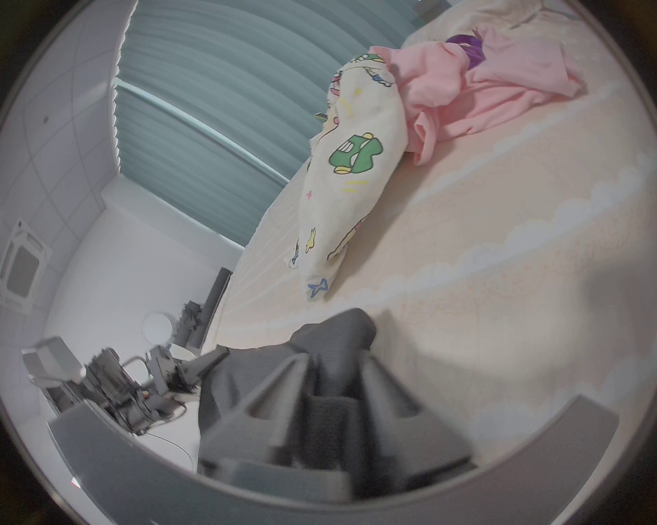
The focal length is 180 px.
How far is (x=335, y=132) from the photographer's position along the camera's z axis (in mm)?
150

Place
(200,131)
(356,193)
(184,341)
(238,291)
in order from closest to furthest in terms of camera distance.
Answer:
1. (356,193)
2. (238,291)
3. (200,131)
4. (184,341)

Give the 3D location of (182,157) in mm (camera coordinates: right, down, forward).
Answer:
(-1614, -1176, 1431)

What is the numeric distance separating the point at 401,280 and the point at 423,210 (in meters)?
0.059

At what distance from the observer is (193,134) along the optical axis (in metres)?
1.219

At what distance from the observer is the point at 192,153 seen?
140.3 centimetres

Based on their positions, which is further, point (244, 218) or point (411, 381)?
point (244, 218)

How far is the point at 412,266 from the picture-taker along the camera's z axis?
0.112 meters

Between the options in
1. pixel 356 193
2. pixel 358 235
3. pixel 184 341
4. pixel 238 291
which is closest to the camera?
pixel 356 193

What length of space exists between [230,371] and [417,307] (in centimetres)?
19.9

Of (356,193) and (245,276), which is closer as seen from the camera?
(356,193)

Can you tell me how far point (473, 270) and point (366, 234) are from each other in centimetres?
10.6

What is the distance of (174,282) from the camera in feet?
6.635

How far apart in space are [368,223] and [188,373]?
0.282 m

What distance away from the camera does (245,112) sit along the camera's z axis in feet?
3.592

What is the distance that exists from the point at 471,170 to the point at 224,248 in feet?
9.753

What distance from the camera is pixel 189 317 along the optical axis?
1.878 m

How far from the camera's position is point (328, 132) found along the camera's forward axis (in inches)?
6.10

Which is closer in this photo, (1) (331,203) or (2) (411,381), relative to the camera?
(2) (411,381)

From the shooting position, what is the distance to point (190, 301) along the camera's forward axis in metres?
1.981

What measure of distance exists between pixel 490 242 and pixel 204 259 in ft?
9.688

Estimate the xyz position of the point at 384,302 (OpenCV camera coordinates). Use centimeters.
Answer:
(3.9, 2.7, 11.8)

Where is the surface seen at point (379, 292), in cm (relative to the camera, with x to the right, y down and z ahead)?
(3.8, 2.1, 12.5)
